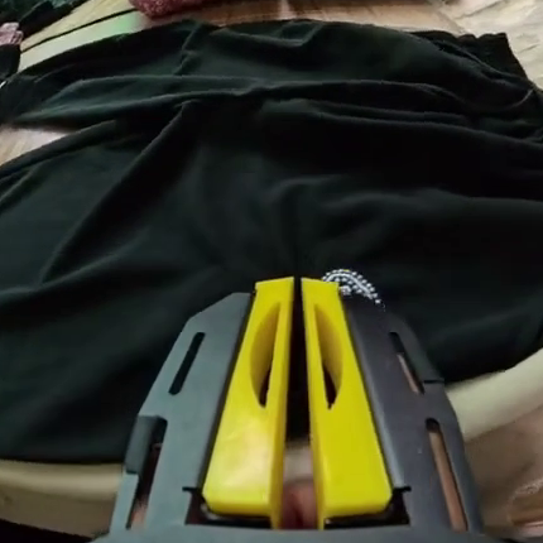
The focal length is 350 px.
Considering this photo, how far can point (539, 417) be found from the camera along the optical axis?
0.162m

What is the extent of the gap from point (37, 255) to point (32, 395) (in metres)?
0.120

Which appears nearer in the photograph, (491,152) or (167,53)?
(491,152)

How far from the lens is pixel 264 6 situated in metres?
0.555

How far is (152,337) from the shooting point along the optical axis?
0.688ft

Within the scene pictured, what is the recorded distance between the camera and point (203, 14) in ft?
1.857

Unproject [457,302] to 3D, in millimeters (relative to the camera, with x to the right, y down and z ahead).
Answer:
(112, 17, 193)

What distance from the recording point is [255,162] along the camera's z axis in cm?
27.6

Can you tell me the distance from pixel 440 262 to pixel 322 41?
1.076ft

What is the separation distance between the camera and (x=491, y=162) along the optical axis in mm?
225

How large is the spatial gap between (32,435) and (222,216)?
0.647 feet

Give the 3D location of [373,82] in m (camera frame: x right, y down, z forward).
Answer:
(0.089, -0.174, 0.290)

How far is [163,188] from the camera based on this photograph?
27.7 centimetres

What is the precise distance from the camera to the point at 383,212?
0.762 ft

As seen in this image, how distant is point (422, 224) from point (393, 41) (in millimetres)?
249

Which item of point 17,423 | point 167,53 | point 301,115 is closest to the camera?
point 17,423

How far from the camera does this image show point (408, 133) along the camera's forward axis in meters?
0.249

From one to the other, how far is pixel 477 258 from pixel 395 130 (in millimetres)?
119

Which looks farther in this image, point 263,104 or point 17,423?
point 263,104

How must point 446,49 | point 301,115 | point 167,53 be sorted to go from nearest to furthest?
1. point 301,115
2. point 446,49
3. point 167,53

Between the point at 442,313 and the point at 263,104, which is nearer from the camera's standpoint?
the point at 442,313

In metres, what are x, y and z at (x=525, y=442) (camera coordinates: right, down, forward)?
(0.158, 0.105, 0.167)

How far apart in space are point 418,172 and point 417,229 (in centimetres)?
5.3
